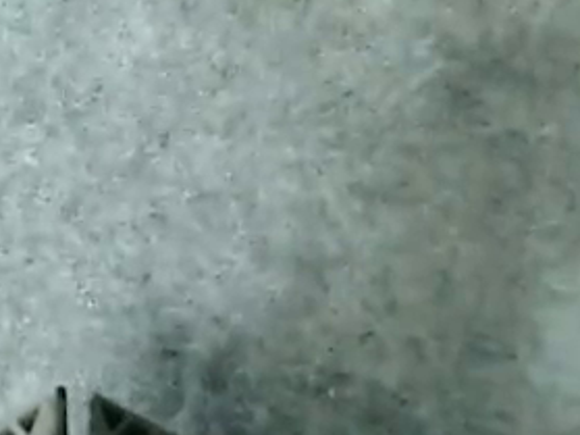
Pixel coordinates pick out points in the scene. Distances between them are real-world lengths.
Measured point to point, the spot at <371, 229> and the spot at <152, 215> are 3.7 centimeters apart.
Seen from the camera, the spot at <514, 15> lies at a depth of 17.7 centimeters.
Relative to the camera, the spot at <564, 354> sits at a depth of 15.8 centimeters.
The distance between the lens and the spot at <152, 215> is 16.2 centimeters.
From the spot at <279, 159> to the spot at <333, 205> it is 1.2 centimeters.
